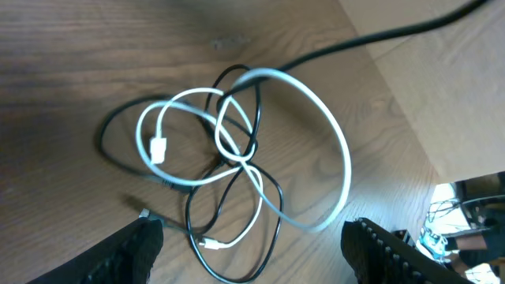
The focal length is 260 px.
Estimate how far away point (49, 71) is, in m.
0.227
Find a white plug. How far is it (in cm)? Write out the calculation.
Position in the image: (158, 142)
Edge pixels: (158, 137), (158, 163)
Span in the image = 163 - 137 = 26 px
Actual span ≈ 2.6 cm
Distance = focal length * actual span / span in the image = 260 * 2.6 / 26 = 26.0 cm
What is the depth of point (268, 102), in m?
0.395
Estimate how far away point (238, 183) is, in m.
0.309
